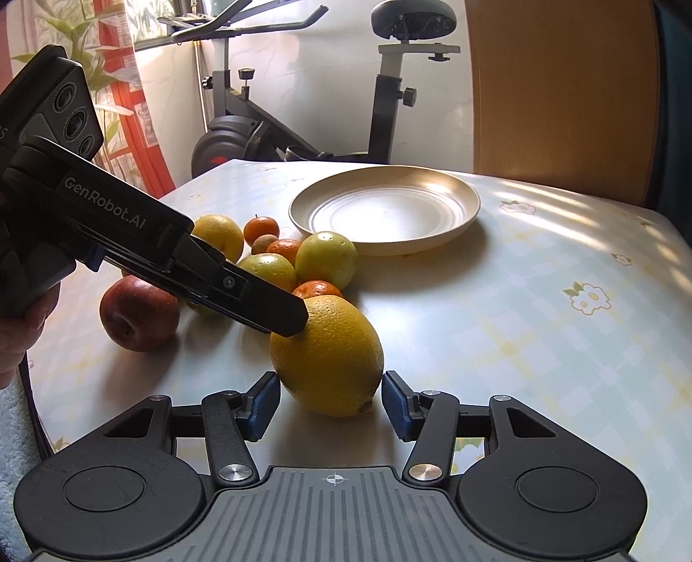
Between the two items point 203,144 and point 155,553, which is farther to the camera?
point 203,144

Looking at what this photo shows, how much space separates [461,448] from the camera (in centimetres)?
13.5

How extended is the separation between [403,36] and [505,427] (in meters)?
0.84

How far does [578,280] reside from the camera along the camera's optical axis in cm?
21.4

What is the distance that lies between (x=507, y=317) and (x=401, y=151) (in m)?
1.02

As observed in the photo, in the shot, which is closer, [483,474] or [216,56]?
[483,474]

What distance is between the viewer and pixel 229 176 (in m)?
0.56

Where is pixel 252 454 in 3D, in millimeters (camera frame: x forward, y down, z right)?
(157, 81, -43)

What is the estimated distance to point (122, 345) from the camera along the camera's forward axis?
0.684ft

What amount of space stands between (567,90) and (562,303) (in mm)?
354

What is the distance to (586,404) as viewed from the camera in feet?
0.45

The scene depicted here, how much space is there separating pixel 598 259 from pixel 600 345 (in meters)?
0.12

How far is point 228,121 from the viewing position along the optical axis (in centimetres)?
93.2

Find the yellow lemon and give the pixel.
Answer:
(328, 354)

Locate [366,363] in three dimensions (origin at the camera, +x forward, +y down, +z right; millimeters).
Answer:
(125, 23, 13)

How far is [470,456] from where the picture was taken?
131mm

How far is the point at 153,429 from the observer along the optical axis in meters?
0.07

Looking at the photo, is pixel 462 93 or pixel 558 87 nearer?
pixel 558 87
